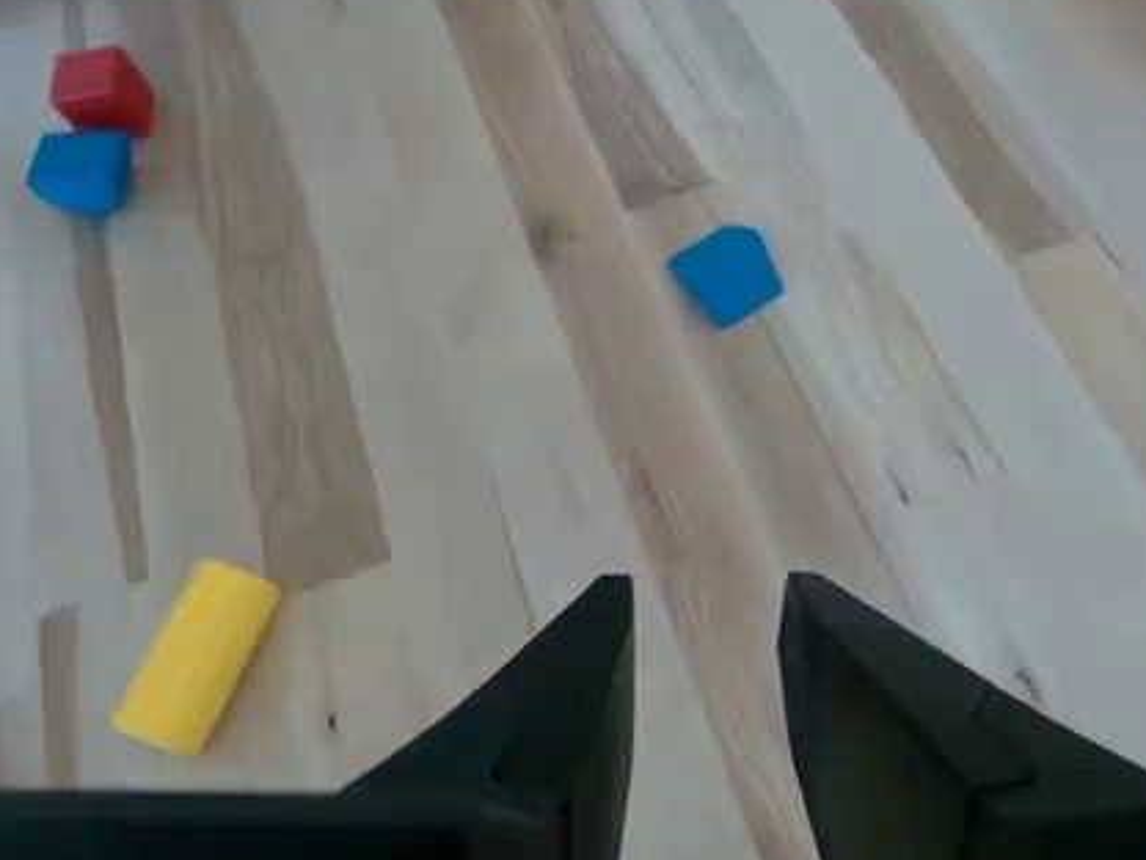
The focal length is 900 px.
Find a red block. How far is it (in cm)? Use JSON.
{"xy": [100, 95], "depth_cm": 40.6}
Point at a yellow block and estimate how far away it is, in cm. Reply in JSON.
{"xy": [199, 660], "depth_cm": 29.6}
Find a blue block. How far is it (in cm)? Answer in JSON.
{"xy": [725, 268], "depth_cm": 35.3}
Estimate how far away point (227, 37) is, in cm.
45.3
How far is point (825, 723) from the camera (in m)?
0.087
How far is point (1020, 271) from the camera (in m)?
0.352
